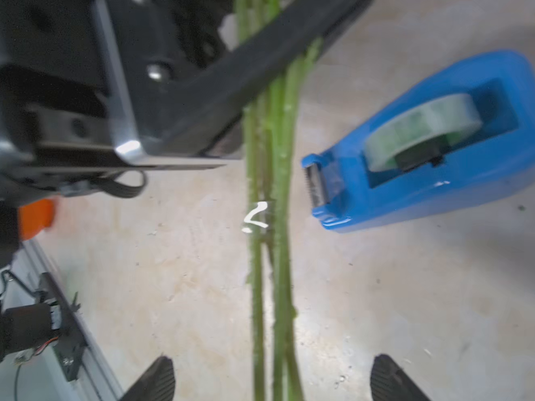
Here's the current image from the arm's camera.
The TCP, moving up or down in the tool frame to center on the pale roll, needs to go 63 millimeters up.
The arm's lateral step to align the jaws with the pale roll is 62 millimeters right.
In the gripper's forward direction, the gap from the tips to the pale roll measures 53 millimeters.
